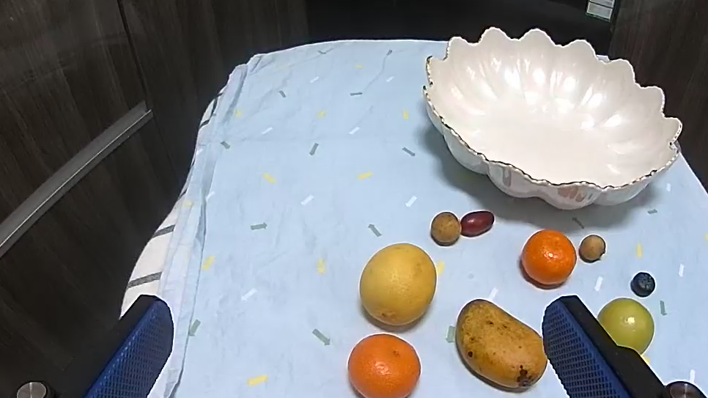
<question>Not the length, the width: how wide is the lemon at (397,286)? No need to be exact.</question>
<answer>0.05m</answer>
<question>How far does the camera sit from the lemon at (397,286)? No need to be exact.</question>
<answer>0.29m</answer>
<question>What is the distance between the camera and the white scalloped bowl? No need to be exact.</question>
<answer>0.49m</answer>
